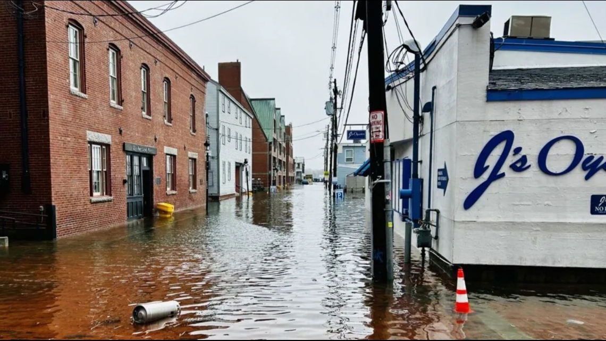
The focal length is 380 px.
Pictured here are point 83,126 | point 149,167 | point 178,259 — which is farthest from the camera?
point 149,167

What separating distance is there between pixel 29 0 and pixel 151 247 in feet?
25.4

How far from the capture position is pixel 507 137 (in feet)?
21.9

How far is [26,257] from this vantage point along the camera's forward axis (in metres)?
8.75

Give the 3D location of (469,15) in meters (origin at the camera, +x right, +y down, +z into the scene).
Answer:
(2.91, -2.71, 6.58)

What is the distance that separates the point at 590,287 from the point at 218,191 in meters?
25.2

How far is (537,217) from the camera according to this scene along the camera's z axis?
21.8ft

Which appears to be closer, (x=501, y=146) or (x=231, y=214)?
(x=501, y=146)

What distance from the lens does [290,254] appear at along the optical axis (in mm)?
9234

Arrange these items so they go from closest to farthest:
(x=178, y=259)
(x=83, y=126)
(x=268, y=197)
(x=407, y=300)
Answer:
(x=407, y=300), (x=178, y=259), (x=83, y=126), (x=268, y=197)

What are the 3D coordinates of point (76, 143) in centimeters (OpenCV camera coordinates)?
(-717, -86, 1196)

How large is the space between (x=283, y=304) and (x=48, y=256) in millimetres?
6491

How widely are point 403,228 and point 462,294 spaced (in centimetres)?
638

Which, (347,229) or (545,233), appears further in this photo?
(347,229)

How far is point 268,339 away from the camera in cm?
442

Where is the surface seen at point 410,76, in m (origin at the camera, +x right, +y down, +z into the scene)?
(2.79, -2.42, 9.77)

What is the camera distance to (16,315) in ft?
16.9

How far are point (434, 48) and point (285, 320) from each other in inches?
252

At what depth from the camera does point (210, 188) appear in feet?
94.3

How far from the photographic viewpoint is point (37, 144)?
35.3ft

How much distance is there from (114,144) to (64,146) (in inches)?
113

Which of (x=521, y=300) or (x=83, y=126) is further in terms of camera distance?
(x=83, y=126)

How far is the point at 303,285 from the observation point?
21.7 ft
